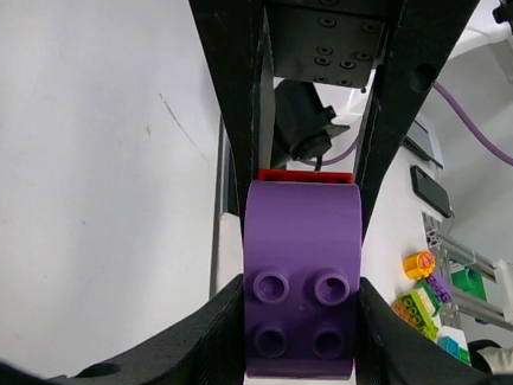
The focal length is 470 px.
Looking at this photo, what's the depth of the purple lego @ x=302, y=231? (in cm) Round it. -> 12cm.
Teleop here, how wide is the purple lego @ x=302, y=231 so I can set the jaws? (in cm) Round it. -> 3cm.
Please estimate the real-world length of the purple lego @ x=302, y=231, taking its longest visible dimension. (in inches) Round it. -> 2in.
